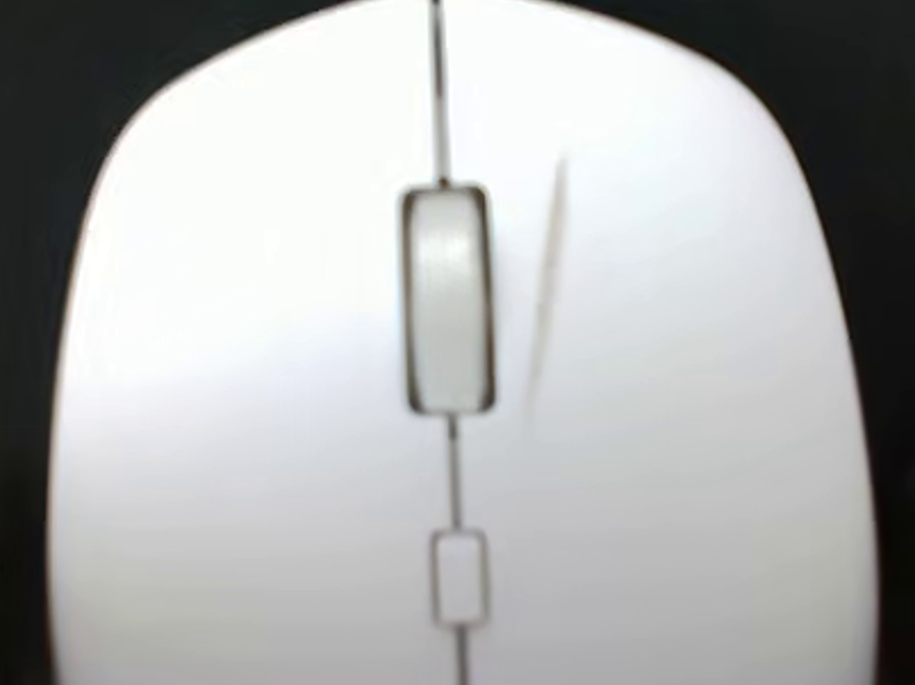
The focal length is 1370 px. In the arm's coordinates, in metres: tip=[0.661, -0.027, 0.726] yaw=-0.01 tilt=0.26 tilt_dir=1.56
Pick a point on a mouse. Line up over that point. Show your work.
Mouse: at (456, 374)
Spot straight below the gripper: (458, 554)
Gap right in the picture: about -0.001 m
Gap up in the picture: about 0.022 m
Picture right, in the arm's axes = (cos(yaw), sin(yaw)) = (cos(-0.01), sin(-0.01)) = (1.000, -0.010)
Picture up, in the arm's axes = (-sin(yaw), cos(yaw)) = (0.010, 1.000)
Move = gap right * picture right + gap up * picture up = -0.001 * (1.000, -0.010) + 0.022 * (0.010, 1.000) = (-0.001, 0.022) m
Target = tip + move = (0.661, -0.027) + (-0.001, 0.022) = (0.660, -0.005) m
Distance to move = sqrt((-0.001)^2 + 0.022^2) = 0.022 m
Lined up to begin with (within 0.02 m)? 0.022 >= 0.02, so no
